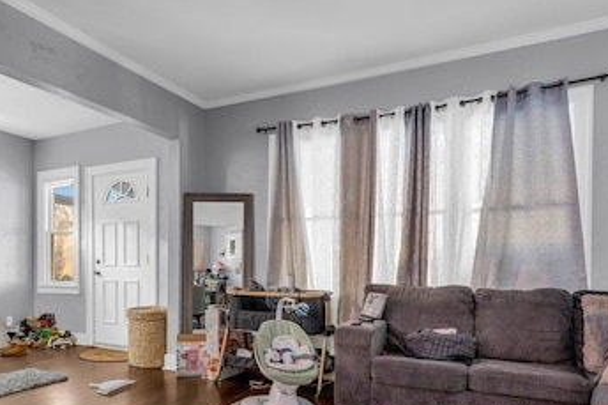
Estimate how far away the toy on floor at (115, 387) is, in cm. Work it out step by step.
Opposite edges: (91, 389), (135, 382)
Physical size ≈ 34.6 cm
Apparent size = sqrt((135 - 91)^2 + (389 - 382)^2) = 45 px
Focal length ≈ 470 px
Depth = focal length * physical size / apparent size = 470 * 34.6 / 45 = 361.4 cm
